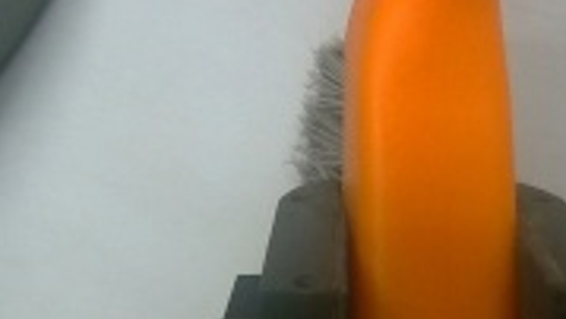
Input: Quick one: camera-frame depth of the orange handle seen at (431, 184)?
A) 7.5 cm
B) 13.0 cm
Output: A
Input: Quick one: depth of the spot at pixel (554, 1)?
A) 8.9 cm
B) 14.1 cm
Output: B
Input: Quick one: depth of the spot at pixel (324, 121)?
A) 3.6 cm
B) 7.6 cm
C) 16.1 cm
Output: C
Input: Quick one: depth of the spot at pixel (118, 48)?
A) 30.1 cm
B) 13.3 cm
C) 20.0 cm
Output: C
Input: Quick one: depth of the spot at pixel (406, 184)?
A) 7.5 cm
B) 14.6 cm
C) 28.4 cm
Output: A
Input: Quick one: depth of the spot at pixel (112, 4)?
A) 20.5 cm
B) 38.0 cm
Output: A
